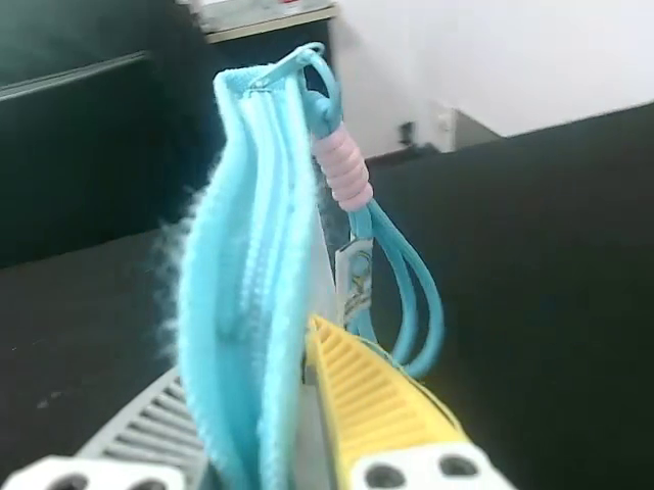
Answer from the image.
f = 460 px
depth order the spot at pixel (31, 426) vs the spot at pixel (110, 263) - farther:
The spot at pixel (110, 263)
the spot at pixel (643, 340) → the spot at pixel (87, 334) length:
15 inches
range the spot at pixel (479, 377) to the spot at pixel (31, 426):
11 inches
